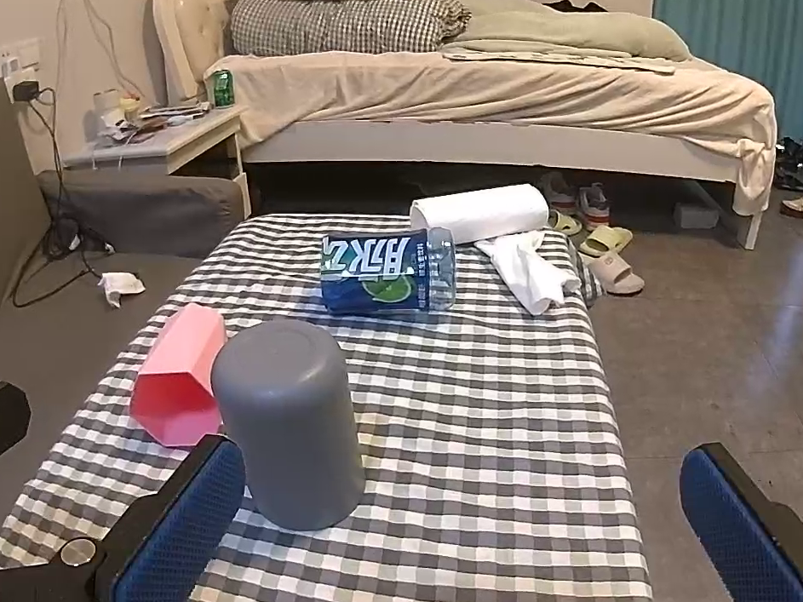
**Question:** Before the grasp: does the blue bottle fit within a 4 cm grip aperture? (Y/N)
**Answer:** N

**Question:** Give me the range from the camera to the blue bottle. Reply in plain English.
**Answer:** Measured from the camera, the blue bottle is 41.4 cm away.

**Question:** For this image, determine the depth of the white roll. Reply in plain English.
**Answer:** Measured from the camera, the white roll is 55.1 cm away.

